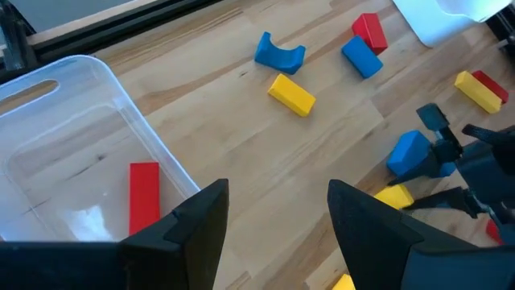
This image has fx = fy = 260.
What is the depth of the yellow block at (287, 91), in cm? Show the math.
Actual span ~ 6.1 cm
Endpoints: (274, 82), (311, 108)
Span in pixels = sqrt((311 - 274)**2 + (108 - 82)**2) = 45 px
Distance = focal length * actual span / span in pixels = 260 * 6.1 / 45 = 35.2 cm
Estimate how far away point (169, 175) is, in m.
0.297
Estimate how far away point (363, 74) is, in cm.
40.2
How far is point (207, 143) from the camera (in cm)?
31.7
